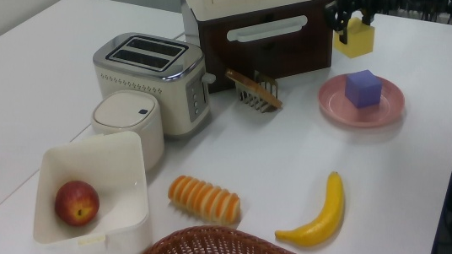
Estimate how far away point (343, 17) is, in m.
1.076
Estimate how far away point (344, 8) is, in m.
1.065
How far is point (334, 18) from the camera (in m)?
1.062
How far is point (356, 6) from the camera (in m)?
1.073
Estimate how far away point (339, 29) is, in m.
1.092
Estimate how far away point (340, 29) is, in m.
1.089
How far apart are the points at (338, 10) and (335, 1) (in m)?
0.038
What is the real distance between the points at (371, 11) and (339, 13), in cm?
7.0
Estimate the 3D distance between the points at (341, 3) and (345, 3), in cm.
0.8
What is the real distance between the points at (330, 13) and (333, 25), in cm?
3.2
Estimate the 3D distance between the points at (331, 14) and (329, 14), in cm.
0.6
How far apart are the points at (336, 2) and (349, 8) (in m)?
0.030
